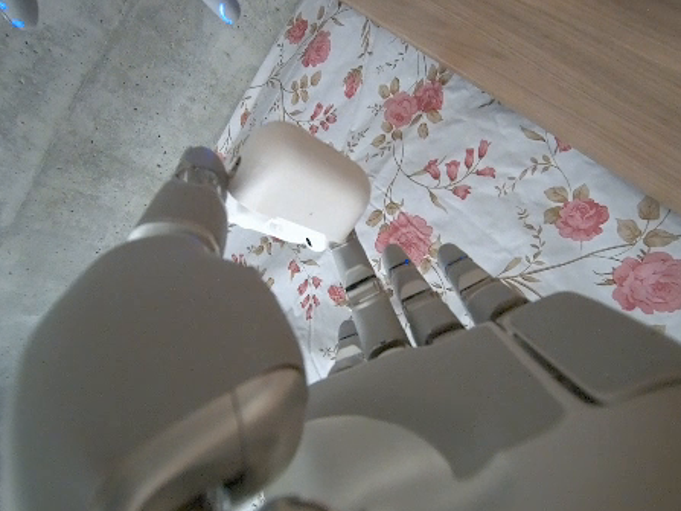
Weighing the surface at (326,267) against the surface at (527,99) for camera distance, the nearer is the surface at (527,99).
Weighing the surface at (159,96) against the surface at (346,310) for camera distance, the nearer is the surface at (346,310).
Weighing the surface at (346,224) against the surface at (671,32) for camera distance, the nearer is the surface at (346,224).
The surface at (422,313) lies at roughly 12.5 centimeters from the camera.
Going straight from the surface at (159,96) to the surface at (326,267) covers 52.9 centimeters.
